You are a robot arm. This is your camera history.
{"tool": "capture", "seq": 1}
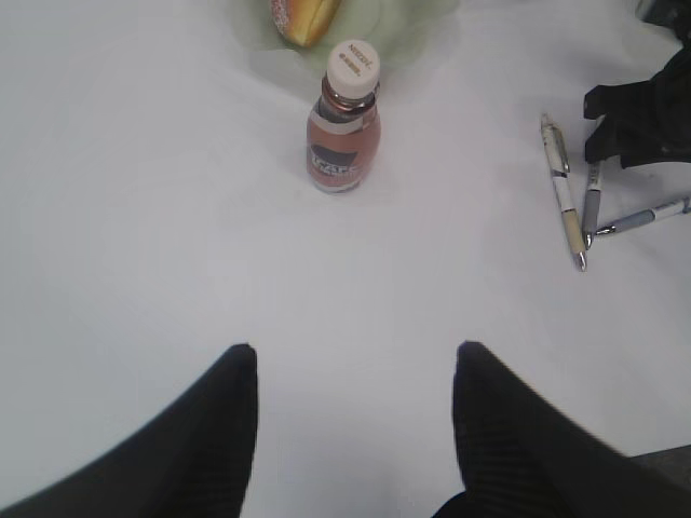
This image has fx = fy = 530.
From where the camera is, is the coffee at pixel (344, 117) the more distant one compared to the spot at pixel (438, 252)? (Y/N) N
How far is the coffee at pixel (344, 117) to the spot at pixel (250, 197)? Approx. 14.7 cm
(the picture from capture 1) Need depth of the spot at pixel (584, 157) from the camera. Approx. 48.6 cm
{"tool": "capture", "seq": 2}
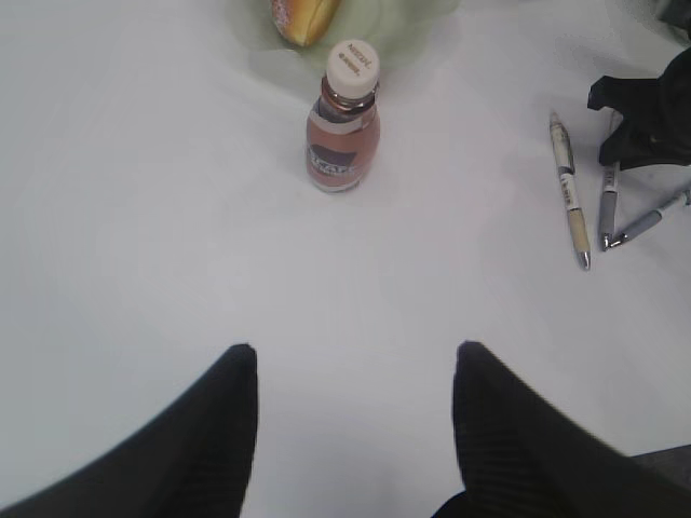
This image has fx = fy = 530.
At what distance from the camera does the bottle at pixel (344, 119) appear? Approx. 35.4 cm
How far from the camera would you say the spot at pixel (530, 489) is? Approx. 7.6 cm
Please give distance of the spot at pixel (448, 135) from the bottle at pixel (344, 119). Approx. 17.0 cm
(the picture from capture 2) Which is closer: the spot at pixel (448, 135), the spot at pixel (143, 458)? The spot at pixel (143, 458)
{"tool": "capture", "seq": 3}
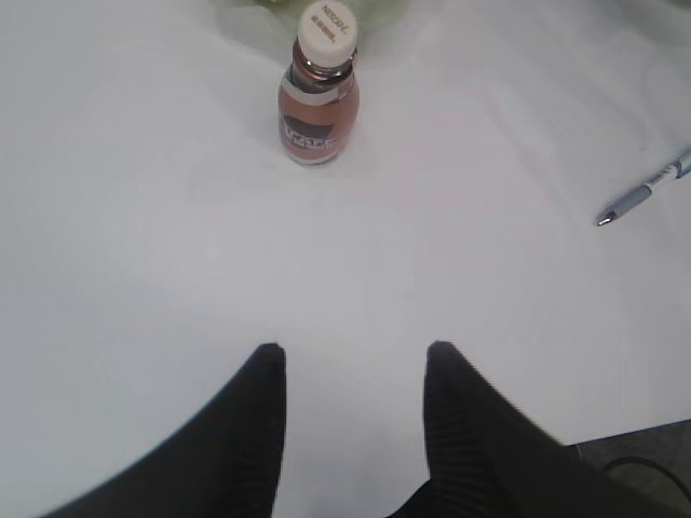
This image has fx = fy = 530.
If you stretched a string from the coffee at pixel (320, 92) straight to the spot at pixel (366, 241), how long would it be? Approx. 14.8 cm
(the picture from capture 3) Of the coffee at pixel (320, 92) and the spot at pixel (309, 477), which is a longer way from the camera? The spot at pixel (309, 477)
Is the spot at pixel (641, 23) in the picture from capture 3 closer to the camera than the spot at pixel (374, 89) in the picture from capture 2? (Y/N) N
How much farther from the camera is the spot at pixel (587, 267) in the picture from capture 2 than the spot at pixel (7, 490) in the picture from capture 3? 8.9 cm
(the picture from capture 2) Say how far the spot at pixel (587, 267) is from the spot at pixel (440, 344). Approx. 15.0 cm
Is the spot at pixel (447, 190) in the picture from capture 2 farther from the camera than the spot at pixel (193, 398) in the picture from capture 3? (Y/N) Y
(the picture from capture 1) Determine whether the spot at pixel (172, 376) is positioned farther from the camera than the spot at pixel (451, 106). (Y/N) N
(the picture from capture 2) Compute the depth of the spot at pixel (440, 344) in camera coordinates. Approx. 44.8 cm
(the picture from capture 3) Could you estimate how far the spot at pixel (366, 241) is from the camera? Approx. 43.7 cm
